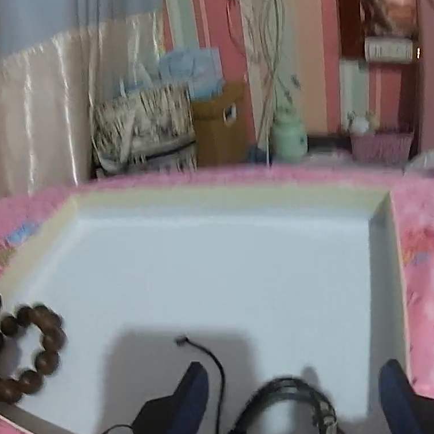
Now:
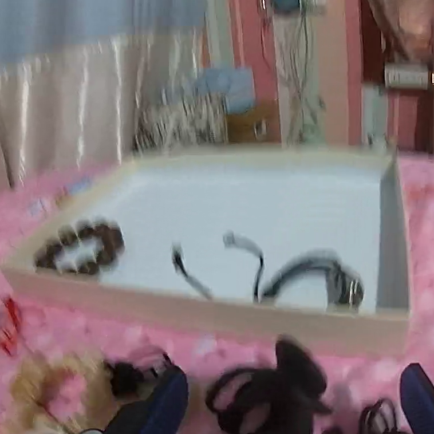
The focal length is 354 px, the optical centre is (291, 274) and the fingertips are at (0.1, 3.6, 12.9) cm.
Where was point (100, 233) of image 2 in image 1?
[39, 321]
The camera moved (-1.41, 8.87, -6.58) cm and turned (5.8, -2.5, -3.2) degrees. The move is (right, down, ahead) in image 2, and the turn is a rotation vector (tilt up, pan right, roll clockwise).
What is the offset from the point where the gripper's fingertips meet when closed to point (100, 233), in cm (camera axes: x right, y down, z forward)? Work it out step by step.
Same point in image 1: (39, 321)
Lens distortion: too large to triangulate
Depth by eye ≈ 29.3 cm
Right of the camera ≈ -17.8 cm
Down from the camera ≈ -3.8 cm
Offset = (right, down, depth) - fingertips = (-17.8, -3.8, 29.3) - (0.1, 3.6, 12.9) = (-17.9, -7.4, 16.4) cm
Between the fingers? no
